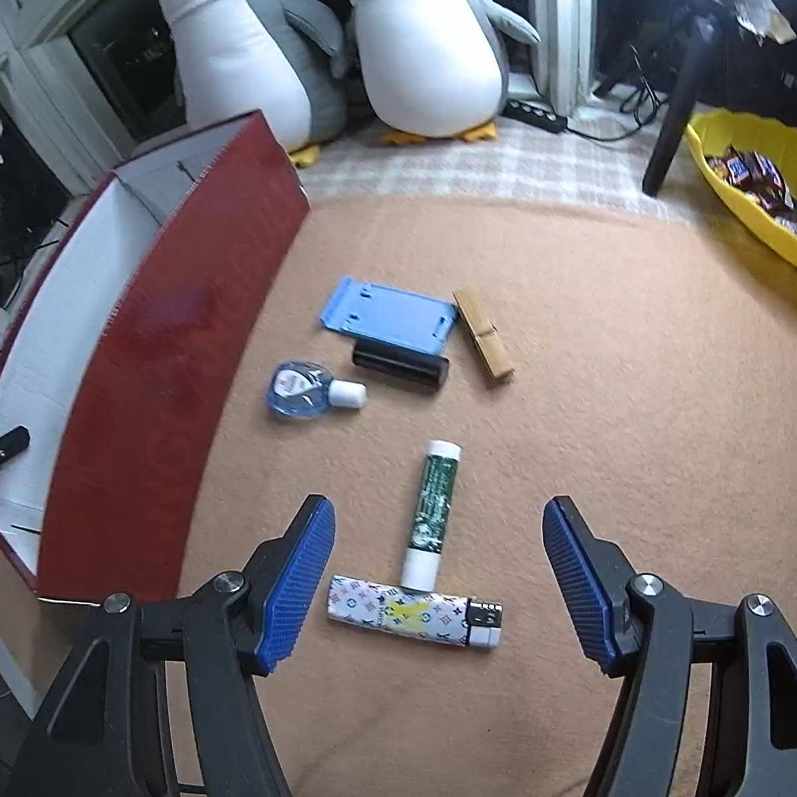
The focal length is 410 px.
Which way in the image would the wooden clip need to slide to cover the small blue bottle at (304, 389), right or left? left
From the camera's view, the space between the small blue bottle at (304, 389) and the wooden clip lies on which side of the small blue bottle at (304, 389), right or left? right
